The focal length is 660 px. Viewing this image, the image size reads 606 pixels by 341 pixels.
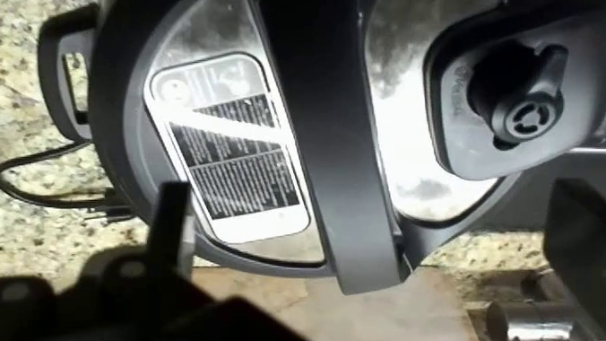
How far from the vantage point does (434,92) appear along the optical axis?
0.889ft

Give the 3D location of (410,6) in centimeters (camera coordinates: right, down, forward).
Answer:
(4.0, -6.2, 25.1)

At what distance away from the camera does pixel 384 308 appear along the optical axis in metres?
0.693

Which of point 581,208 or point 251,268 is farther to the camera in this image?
point 251,268

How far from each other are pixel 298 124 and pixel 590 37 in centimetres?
12.3

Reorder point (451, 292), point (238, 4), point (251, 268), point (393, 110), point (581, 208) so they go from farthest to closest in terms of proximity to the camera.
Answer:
1. point (451, 292)
2. point (251, 268)
3. point (393, 110)
4. point (238, 4)
5. point (581, 208)

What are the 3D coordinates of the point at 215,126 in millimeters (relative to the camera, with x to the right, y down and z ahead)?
(-38, -19, 279)

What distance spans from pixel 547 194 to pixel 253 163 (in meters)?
0.593

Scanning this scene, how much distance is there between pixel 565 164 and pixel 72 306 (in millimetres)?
835

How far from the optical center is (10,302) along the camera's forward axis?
4.00 inches

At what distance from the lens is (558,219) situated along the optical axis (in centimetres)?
16.3

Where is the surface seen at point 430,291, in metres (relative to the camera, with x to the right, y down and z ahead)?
(0.137, 0.130, 0.732)

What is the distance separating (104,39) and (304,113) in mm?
90

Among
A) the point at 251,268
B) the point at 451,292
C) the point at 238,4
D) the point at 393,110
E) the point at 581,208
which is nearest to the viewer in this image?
the point at 581,208

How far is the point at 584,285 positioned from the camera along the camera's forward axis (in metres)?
0.150

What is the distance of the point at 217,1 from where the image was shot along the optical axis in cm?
24.2

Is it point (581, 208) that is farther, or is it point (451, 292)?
point (451, 292)

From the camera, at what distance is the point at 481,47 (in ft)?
0.845

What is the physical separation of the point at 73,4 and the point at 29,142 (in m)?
0.132

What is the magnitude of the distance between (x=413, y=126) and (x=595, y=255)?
0.494ft

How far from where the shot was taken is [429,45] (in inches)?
10.41

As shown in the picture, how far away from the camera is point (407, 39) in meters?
0.260
